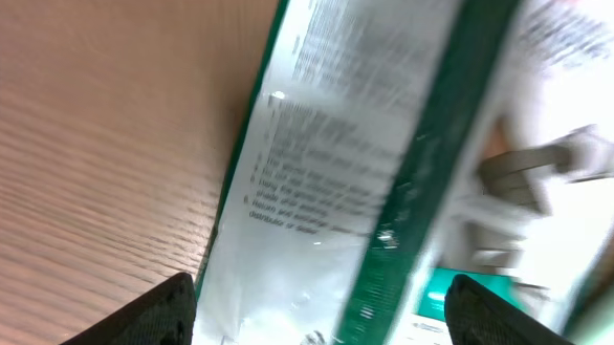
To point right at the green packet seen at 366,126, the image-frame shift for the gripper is up.
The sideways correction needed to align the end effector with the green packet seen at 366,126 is 16 mm right.
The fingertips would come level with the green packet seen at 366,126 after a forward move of 36 mm.
